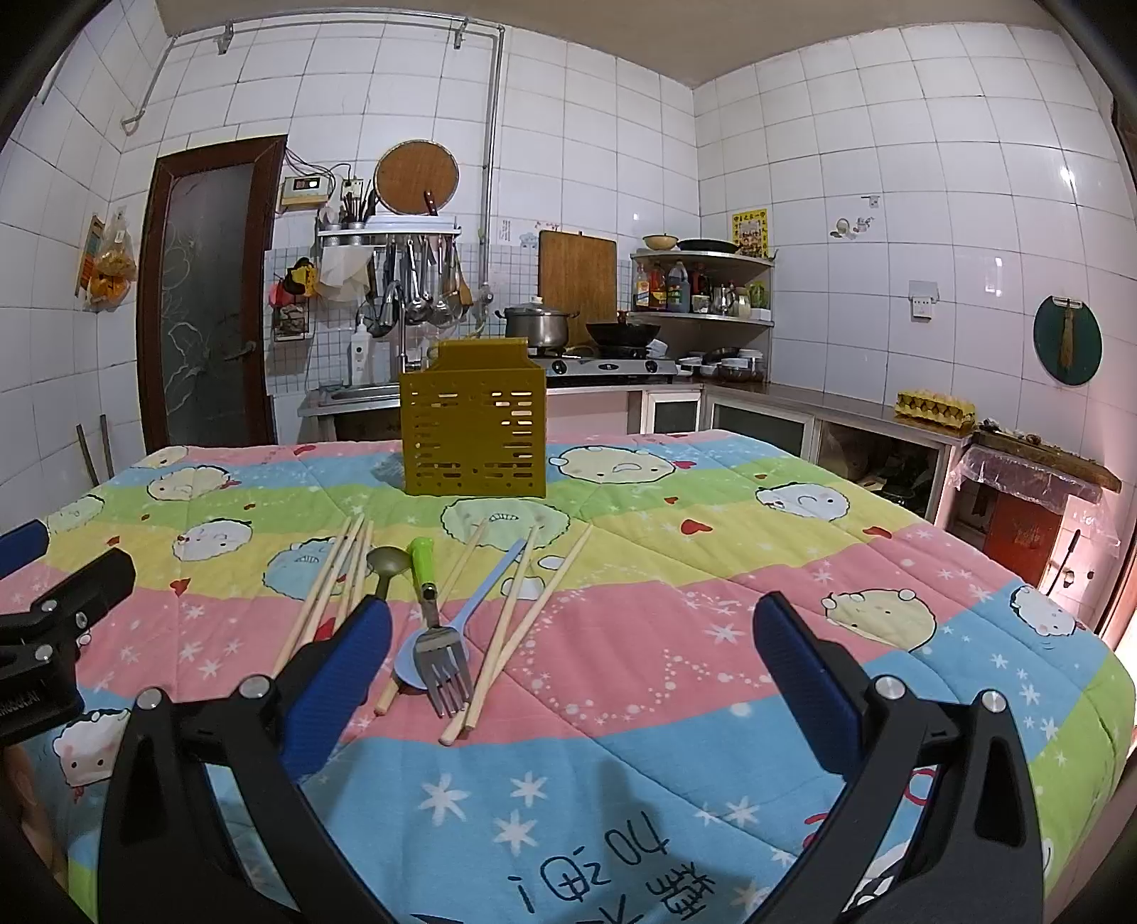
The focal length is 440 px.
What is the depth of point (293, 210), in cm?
128.1
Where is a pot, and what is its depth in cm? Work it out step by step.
Location: (537, 324)
Edge pixels: (504, 311), (568, 335)
Size in pixels = sqrt((568 - 504)^2 + (335 - 311)^2) = 68 px
True size ≈ 25.7 cm
Distance from the camera = focal length * true size / size in pixels = 440 * 25.7 / 68 = 166.3 cm
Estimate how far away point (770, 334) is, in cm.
204.9
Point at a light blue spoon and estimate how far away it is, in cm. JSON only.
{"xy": [473, 605], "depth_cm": 25.3}
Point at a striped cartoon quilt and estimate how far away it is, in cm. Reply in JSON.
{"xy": [711, 569], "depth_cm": 29.8}
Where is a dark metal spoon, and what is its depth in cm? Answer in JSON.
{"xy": [388, 566], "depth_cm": 29.8}
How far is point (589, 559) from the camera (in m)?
0.317
